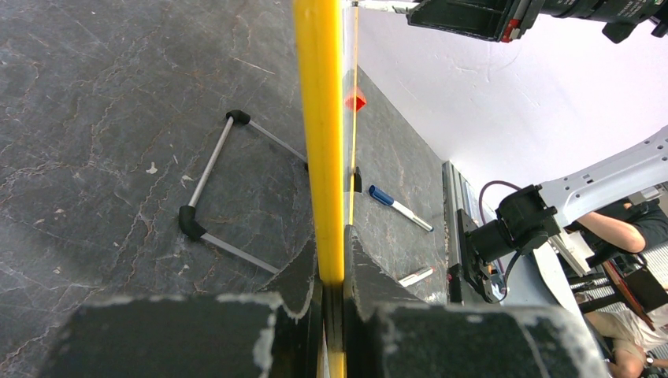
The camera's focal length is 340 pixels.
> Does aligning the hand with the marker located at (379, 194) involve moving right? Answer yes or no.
Yes
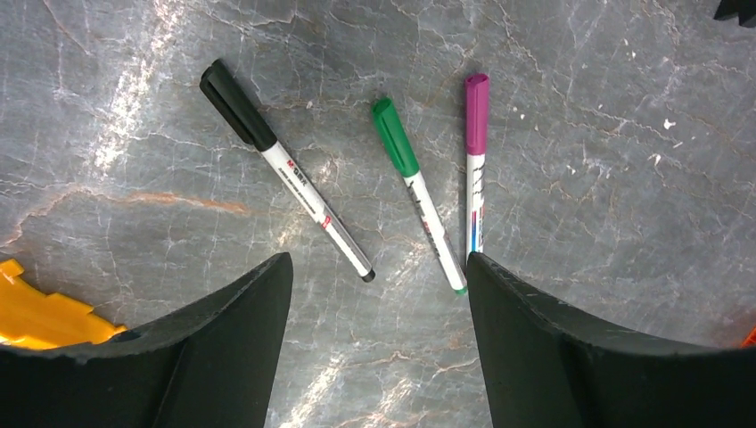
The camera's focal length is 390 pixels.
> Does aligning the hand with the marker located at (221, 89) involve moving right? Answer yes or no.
No
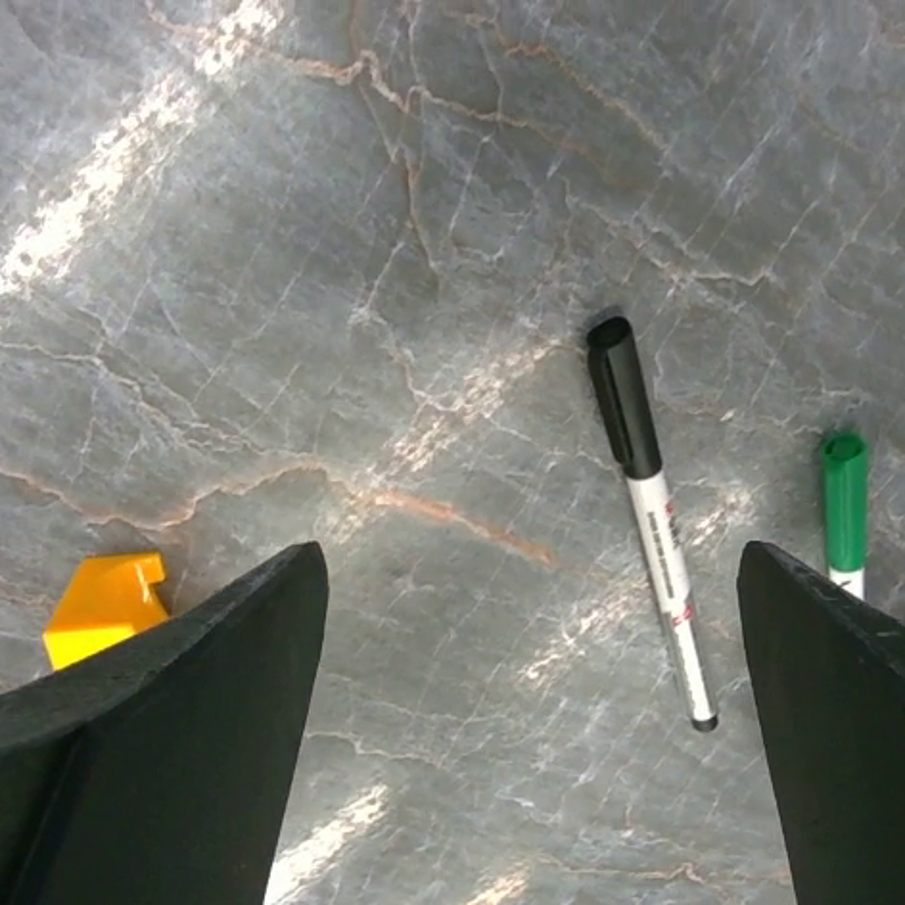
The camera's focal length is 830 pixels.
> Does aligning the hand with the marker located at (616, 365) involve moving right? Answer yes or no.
Yes
